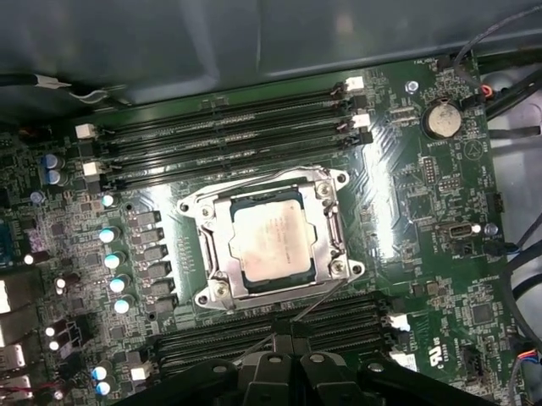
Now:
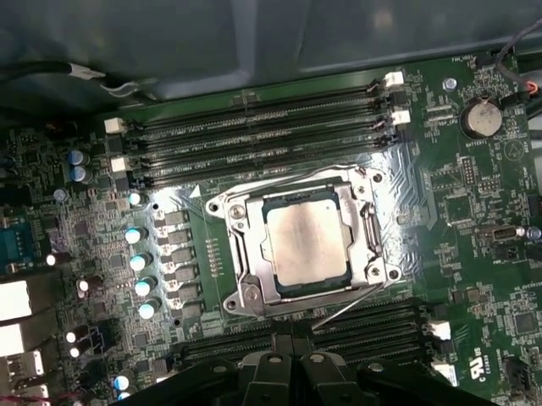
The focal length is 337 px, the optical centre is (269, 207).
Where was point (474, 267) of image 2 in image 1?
[434, 262]
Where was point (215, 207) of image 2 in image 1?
[186, 207]
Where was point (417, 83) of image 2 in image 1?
[380, 85]
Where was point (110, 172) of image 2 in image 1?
[84, 175]
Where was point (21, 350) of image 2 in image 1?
[2, 344]
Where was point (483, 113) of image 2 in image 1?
[443, 115]
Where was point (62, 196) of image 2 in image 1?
[38, 198]
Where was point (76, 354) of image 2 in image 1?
[56, 347]
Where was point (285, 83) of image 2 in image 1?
[252, 87]
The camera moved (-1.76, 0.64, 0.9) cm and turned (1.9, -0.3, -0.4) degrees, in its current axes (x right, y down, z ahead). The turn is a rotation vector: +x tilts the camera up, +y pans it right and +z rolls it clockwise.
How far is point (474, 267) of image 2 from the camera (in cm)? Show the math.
In image 1: (434, 262)
Lens distortion: small
Without the rotation = (434, 262) rotated by (-1.9, 0.3, 0.4) degrees = (437, 275)
Shift in x = 437 - 474 = -37 px
Pixels from centre = 437 - 269 = 168 px
Depth = (focal length * move right - pixels from centre * move ahead) / shift = (337 * (-1.76) - 168 * 0.9) / (-37) = (-593.12 - 151.2) / (-37) = -744.32 / (-37) = 20.1 cm
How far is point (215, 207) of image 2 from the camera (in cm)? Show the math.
In image 1: (186, 207)
Lens distortion: small
Without the rotation = (186, 207) rotated by (-1.9, 0.3, 0.4) degrees = (188, 218)
Shift in x = 188 - 215 = -27 px
Pixels from centre = 188 - 269 = -81 px
Depth = (focal length * move right - pixels from centre * move ahead) / shift = (337 * (-1.76) - (-81) * 0.9) / (-27) = (-593.12 - (-72.9)) / (-27) = -520.22 / (-27) = 19.3 cm
